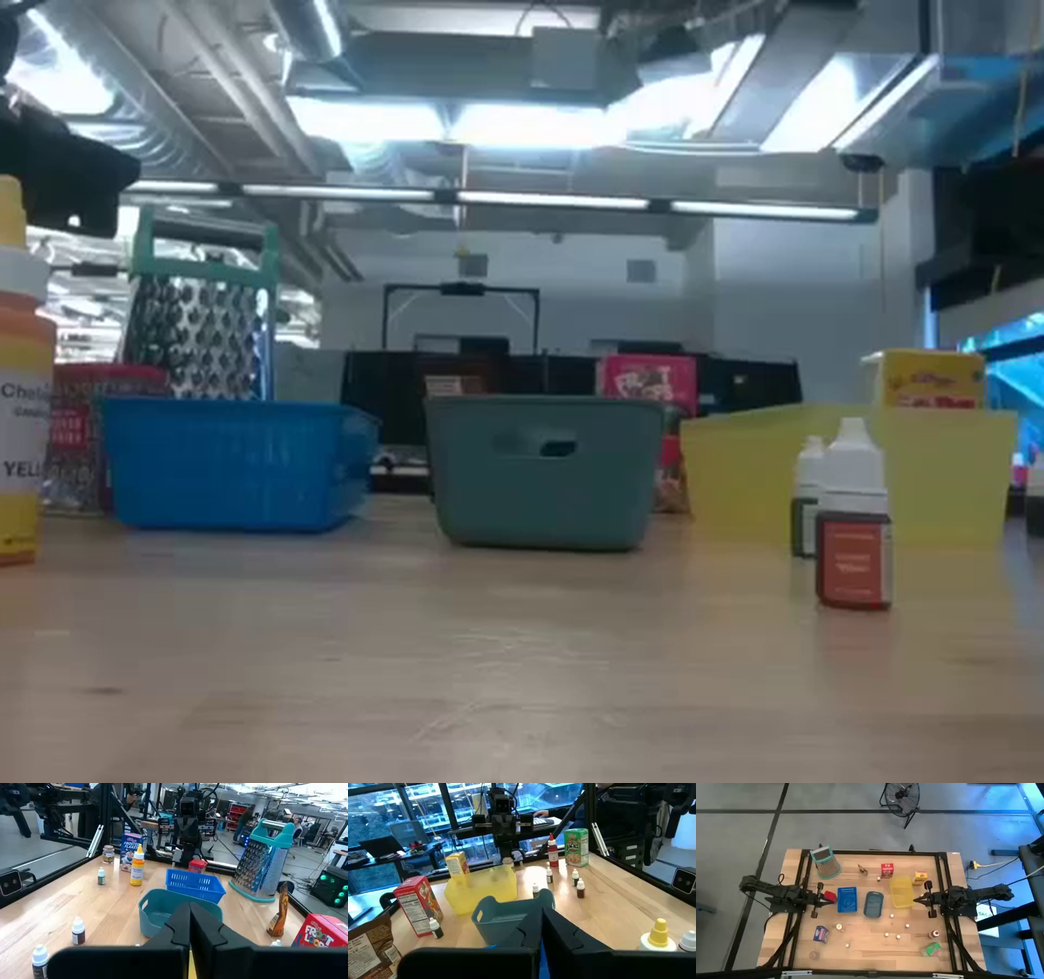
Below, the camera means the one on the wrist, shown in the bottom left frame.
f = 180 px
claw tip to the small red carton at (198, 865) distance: 44cm
